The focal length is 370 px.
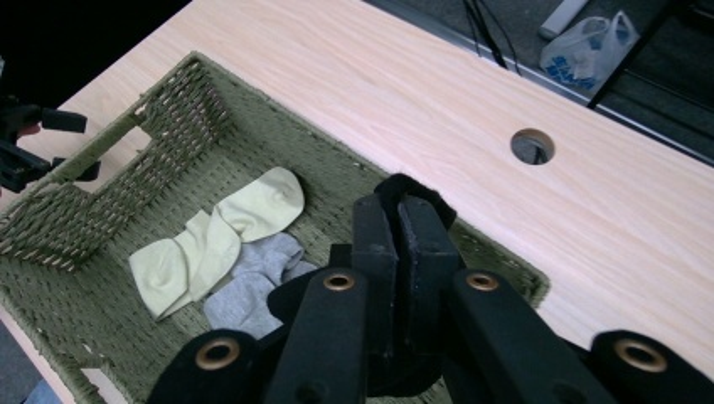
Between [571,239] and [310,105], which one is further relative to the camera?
[310,105]

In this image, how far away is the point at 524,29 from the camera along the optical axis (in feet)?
4.327

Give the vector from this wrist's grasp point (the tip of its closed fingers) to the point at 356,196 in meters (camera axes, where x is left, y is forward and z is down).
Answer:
(0.009, 0.253, -0.012)

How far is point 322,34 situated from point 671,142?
3.865ft

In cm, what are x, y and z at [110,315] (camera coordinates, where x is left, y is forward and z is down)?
(25.7, 38.0, 11.9)

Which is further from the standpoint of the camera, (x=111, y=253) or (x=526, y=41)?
(x=526, y=41)

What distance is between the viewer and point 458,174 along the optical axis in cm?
41.7

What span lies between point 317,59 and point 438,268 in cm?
48.0

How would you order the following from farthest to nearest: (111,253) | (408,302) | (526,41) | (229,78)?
(526,41)
(111,253)
(229,78)
(408,302)

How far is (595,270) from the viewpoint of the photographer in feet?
1.185

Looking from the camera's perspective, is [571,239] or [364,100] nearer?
[571,239]

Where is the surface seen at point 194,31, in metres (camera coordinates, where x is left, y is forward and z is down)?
(0.245, 0.550, -0.258)

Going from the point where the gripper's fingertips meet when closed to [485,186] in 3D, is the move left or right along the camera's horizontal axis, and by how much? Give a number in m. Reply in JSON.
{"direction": "right", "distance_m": 0.136}

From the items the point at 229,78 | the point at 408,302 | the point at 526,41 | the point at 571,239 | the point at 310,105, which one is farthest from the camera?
the point at 526,41

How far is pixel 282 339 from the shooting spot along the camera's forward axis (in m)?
0.068

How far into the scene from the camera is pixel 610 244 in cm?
37.0

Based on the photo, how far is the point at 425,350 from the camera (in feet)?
0.269

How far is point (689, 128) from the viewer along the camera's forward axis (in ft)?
3.698

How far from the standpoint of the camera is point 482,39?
1.332m

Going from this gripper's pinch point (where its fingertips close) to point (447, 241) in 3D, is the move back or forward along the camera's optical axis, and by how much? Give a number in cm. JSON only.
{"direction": "back", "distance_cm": 3.0}

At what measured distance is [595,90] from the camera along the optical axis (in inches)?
44.37

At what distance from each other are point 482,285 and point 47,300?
0.395 metres

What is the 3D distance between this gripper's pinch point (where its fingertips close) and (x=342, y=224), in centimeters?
28.7

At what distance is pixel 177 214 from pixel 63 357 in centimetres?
18.3

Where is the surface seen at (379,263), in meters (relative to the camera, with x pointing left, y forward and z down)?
(-0.005, 0.078, 0.013)

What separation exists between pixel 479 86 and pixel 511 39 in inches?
40.75
